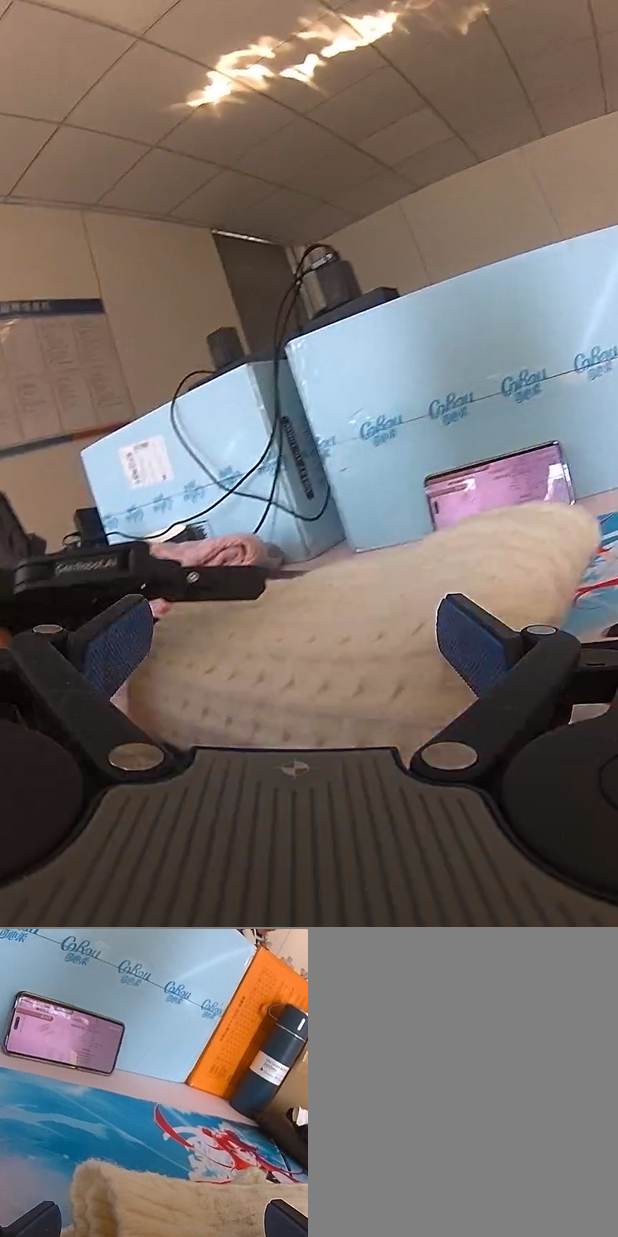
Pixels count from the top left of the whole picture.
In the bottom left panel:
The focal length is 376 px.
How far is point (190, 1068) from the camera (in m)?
0.664
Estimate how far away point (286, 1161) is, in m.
0.549
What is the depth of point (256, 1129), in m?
0.641
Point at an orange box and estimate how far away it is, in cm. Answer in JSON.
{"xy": [258, 1031], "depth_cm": 68.8}
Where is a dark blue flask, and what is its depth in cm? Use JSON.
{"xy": [274, 1060], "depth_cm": 65.9}
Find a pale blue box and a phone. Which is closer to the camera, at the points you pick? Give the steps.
Pale blue box: pixel (82, 935), depth ≈ 40.4 cm
Phone: pixel (62, 1032), depth ≈ 44.5 cm
Comparison: 40.4 < 44.5
Closer: pale blue box
